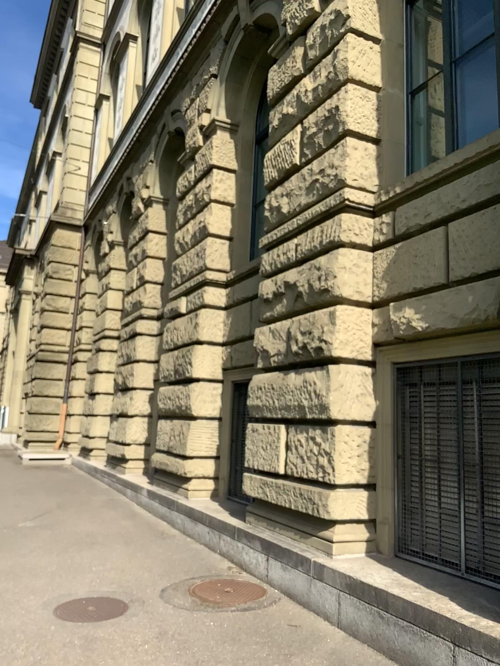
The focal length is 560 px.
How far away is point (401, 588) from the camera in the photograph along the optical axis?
11.9ft

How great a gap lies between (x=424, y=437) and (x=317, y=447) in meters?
0.88

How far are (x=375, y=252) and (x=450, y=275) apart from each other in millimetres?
943

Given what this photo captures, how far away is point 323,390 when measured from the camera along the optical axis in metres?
4.75

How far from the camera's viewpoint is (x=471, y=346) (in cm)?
398

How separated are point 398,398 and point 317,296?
111 centimetres

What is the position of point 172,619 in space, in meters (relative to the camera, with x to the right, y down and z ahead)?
(-0.53, 2.03, 3.88)

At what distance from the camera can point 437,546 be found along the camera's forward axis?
4.20 meters

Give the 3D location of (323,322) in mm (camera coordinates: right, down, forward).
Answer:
(645, -28, 4883)

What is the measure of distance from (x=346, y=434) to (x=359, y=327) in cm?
90

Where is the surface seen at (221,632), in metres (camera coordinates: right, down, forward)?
(-0.18, 2.04, 3.73)

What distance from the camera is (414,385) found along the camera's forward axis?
455cm

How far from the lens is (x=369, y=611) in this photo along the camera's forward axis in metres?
3.62

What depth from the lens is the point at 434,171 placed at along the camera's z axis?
4293mm

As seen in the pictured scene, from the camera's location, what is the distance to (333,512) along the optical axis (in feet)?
14.7

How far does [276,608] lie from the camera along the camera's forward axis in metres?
4.15
